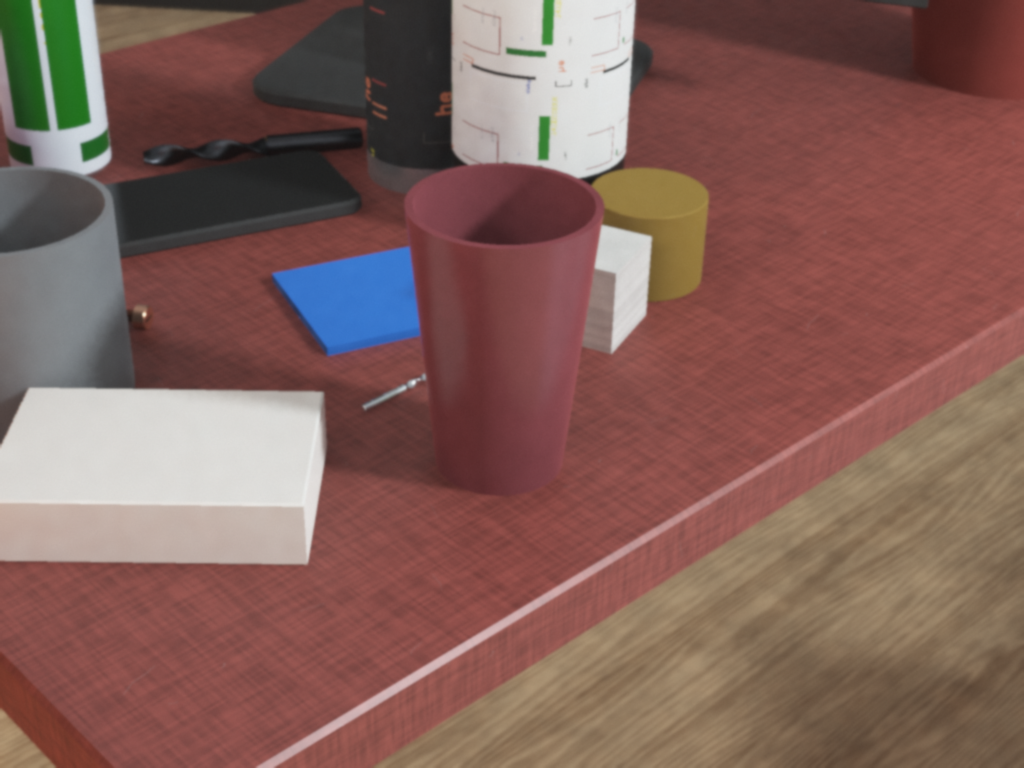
Of the spot at pixel (453, 265) and the phone @ (228, 201), the shallower in depth is the spot at pixel (453, 265).
Measured in 3D, the distance from the cylinder @ (662, 219) to the spot at pixel (269, 396) is 0.210 m.
As for the box @ (162, 476) and the cylinder @ (662, 219), the farther away is the cylinder.
The spot at pixel (602, 112) sits 0.753 m from the camera.
Measured from the camera, the spot at pixel (269, 396) is 0.613 m away.
Along the camera's viewing axis, the spot at pixel (515, 303) is 0.553 m out.
Looking through the camera, the spot at pixel (499, 250) is about 0.539 m away.
As far as I can tell, the spot at pixel (783, 555) is 2.006 m from the camera.
